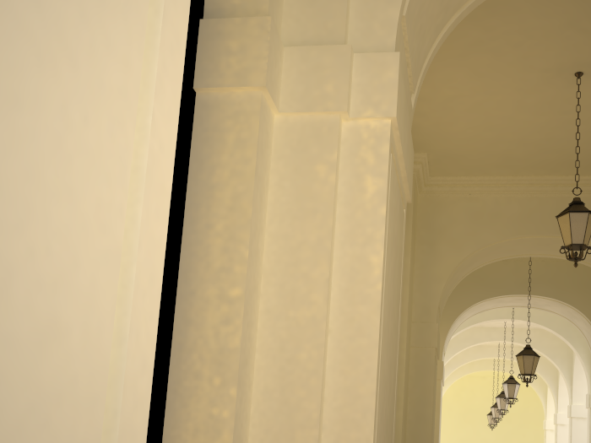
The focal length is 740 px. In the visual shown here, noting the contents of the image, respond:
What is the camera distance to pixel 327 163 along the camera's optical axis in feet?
14.9

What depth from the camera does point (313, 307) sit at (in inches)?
168

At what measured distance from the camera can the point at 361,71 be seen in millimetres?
4749

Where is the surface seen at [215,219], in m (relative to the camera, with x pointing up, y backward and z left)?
(0.00, -4.23, 0.45)

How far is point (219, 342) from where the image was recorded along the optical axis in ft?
13.1

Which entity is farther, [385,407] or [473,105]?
[473,105]

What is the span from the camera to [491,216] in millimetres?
13022

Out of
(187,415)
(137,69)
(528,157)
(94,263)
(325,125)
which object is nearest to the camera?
(94,263)

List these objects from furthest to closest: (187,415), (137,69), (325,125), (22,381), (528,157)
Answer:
(528,157) → (325,125) → (187,415) → (137,69) → (22,381)

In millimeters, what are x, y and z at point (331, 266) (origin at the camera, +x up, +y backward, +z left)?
(-263, -4374, -211)

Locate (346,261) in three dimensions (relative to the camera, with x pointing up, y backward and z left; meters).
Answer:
(-0.24, -4.41, -0.30)

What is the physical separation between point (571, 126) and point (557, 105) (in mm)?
688

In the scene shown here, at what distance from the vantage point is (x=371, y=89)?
15.4 feet

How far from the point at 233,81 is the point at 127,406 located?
352cm

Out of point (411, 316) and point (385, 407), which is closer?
point (385, 407)

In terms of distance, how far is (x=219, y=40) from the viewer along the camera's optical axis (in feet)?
14.9

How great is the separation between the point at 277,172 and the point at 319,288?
772 millimetres

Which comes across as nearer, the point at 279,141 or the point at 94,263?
the point at 94,263

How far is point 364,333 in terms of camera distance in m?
4.24

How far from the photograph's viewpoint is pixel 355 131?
4.67 meters

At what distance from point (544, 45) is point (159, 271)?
8906mm

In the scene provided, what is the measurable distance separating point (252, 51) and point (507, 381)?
55.5 ft

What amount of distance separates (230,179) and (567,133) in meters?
8.38
